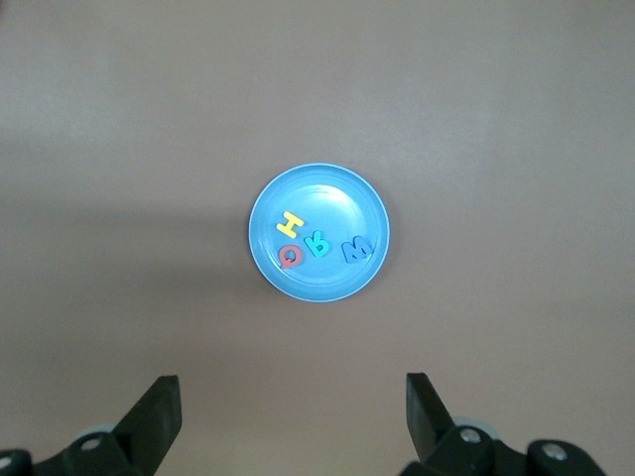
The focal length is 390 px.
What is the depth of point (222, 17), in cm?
52.1
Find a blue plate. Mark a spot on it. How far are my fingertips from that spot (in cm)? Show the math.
Where the fingertips would meet: pixel (294, 379), depth: about 16.4 cm
Blue plate: pixel (318, 222), depth: about 55.8 cm
Ahead = object depth - fingertip depth = 55.8 - 16.4 = 39.4 cm
Right of the fingertips: about 1.0 cm
Down from the fingertips: about -8.4 cm
Distance = sqrt(ahead^2 + right^2 + down^2) = sqrt(39.4^2 + 1.0^2 + (-8.4)^2) = 40.3 cm
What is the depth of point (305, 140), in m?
0.544
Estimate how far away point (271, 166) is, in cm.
55.1
